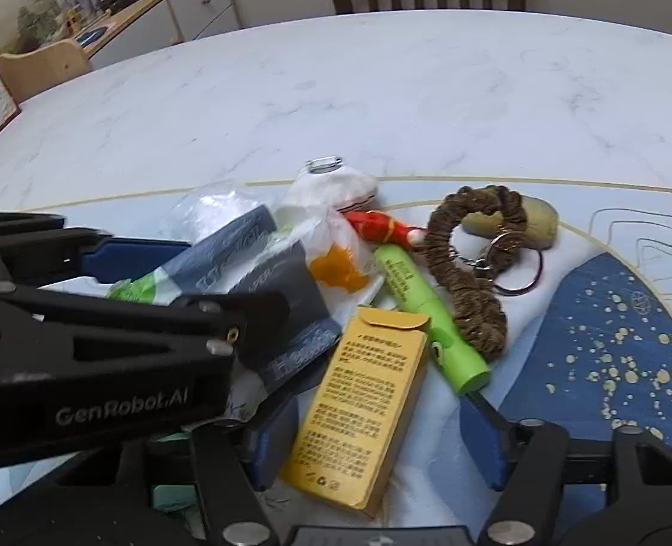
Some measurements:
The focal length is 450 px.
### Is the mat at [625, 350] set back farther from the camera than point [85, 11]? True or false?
False.

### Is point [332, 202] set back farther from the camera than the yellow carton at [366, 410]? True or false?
True.

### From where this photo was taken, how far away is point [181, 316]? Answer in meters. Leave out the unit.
0.115

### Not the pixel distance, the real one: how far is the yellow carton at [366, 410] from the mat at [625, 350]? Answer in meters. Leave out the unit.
0.122

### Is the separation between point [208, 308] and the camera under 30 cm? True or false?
True.

